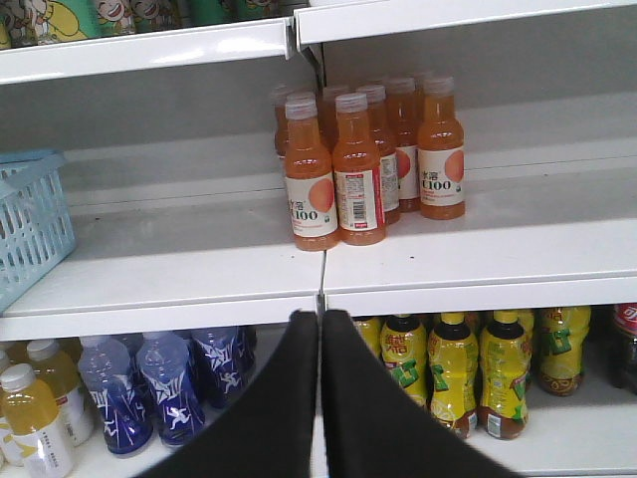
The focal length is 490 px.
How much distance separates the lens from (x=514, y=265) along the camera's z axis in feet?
1.885

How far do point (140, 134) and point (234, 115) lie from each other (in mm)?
172

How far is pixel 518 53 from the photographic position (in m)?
0.782

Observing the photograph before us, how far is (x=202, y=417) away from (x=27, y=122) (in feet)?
1.941

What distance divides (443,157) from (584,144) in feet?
0.999

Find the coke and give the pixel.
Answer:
(625, 334)

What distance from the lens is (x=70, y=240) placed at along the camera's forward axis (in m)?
0.755

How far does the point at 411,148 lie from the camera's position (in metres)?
0.716

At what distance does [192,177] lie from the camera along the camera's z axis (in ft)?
2.920

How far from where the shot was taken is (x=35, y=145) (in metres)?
0.894

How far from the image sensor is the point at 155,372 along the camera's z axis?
0.711 metres

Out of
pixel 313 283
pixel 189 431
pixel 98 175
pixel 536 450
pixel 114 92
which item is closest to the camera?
pixel 313 283

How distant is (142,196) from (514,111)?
0.660 m

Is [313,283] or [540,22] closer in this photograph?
[313,283]

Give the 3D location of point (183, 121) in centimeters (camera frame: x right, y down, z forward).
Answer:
(-23.1, -17.7, 85.9)

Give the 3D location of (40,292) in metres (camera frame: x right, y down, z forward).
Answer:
(-0.359, 0.088, 0.648)

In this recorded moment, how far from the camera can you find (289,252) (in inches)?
26.62

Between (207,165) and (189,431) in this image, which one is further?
(207,165)
